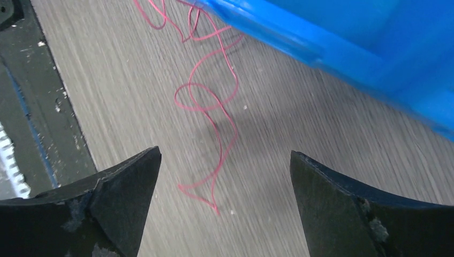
How far must the jaws travel forward to reach the level of the blue plastic bin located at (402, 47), in cm?
1.1cm.

The blue plastic bin sits on which side of the fingers, left or right?
Right.

